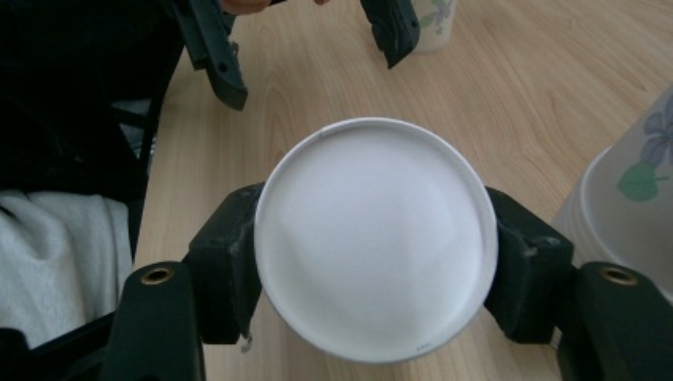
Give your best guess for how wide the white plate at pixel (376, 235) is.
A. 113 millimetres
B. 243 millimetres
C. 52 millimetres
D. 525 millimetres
C
